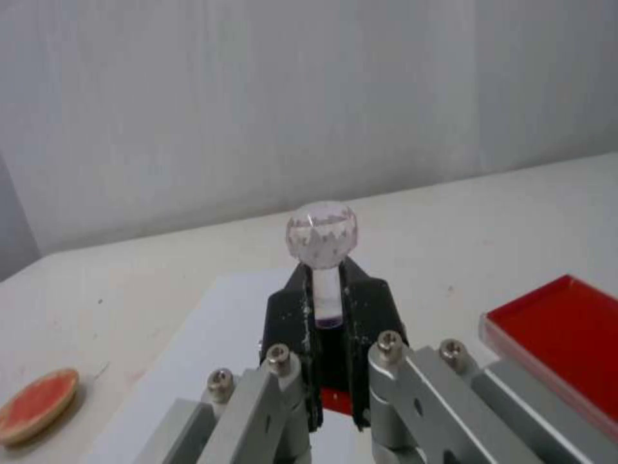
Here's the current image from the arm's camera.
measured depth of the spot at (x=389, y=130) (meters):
0.493
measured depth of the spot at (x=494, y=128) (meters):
0.466
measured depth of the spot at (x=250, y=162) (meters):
0.546
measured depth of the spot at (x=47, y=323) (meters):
0.409
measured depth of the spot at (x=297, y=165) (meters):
0.533
